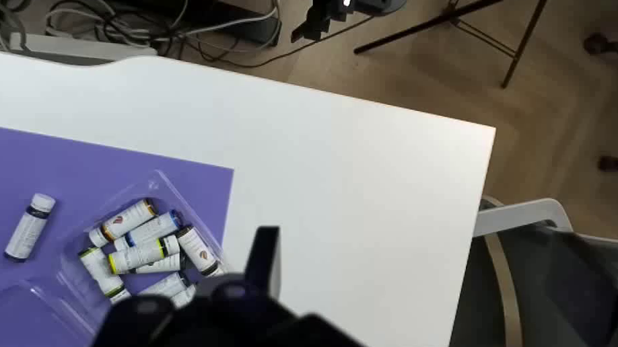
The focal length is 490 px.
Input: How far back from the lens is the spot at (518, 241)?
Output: 39.1 inches.
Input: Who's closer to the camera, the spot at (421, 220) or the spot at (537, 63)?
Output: The spot at (421, 220).
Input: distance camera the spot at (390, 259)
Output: 27.1 inches.
